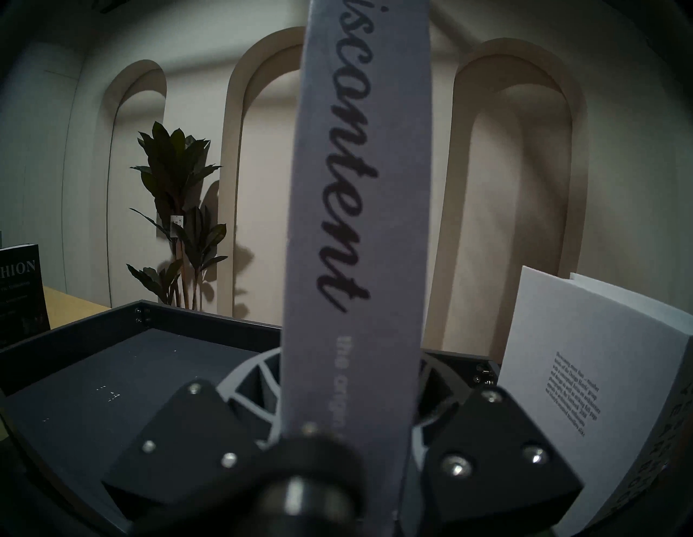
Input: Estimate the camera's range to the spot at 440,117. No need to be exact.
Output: About 127 cm.
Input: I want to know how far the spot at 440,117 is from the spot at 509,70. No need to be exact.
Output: About 64 cm.
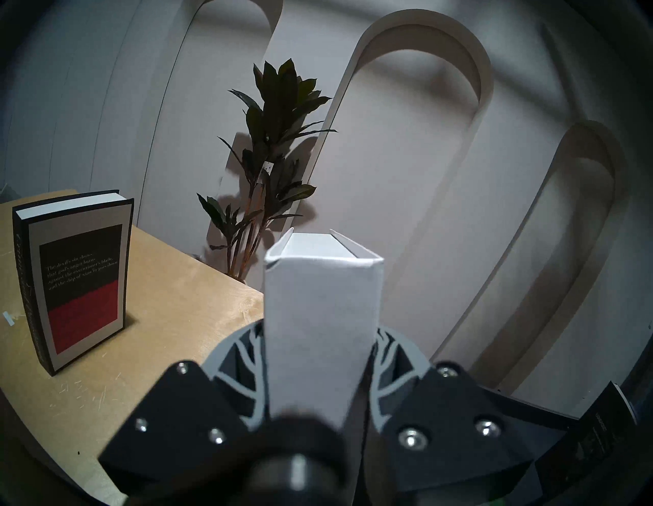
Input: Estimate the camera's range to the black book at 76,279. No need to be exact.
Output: About 29 cm.
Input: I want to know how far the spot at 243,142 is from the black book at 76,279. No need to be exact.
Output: About 140 cm.
